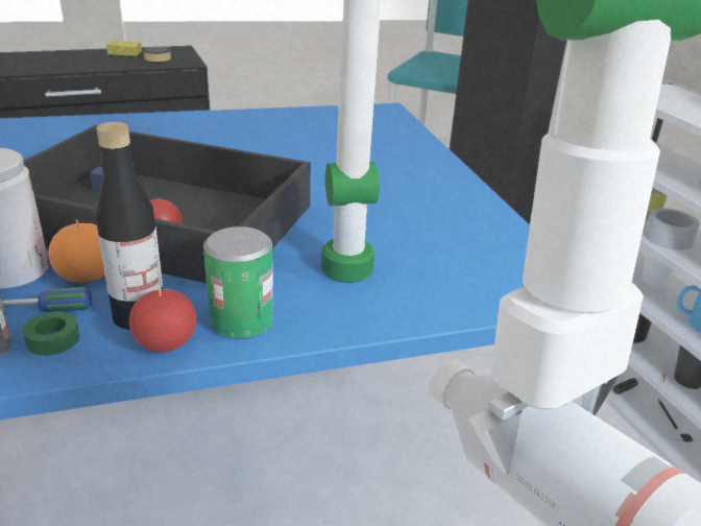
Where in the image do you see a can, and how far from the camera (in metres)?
[239,282], 0.721 metres

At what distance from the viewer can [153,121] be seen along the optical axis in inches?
53.55

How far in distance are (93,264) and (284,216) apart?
10.59 inches

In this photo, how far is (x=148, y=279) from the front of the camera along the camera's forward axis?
0.749 metres

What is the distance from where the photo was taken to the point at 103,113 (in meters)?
2.181

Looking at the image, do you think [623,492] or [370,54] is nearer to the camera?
[623,492]

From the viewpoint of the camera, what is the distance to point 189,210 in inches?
40.44

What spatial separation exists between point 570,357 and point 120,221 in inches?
20.55

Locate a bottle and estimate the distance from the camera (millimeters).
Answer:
[124,225], 704 millimeters

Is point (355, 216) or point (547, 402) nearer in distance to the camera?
point (547, 402)

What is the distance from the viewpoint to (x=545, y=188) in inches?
12.11

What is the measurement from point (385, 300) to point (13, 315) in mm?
440

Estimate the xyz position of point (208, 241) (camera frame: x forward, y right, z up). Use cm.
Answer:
(73.2, -15.5, 2.3)

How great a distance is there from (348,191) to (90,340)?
34.1 centimetres

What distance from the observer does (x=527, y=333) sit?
32.0 cm

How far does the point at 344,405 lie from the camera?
5.081 feet

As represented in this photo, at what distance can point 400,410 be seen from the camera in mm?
1541

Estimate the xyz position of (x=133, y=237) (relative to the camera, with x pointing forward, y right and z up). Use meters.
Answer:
(0.714, -0.230, 0.027)
